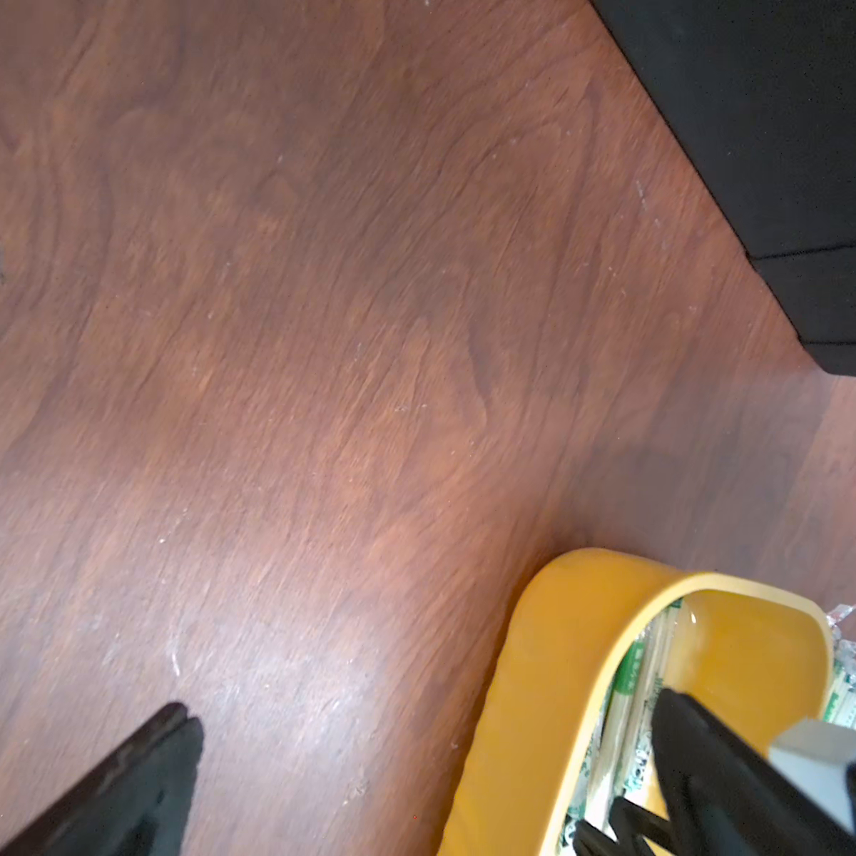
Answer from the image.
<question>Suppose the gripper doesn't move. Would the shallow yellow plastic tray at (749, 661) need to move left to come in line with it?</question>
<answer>Yes.</answer>
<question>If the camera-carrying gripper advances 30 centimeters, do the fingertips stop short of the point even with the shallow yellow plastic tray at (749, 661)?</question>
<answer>No.</answer>
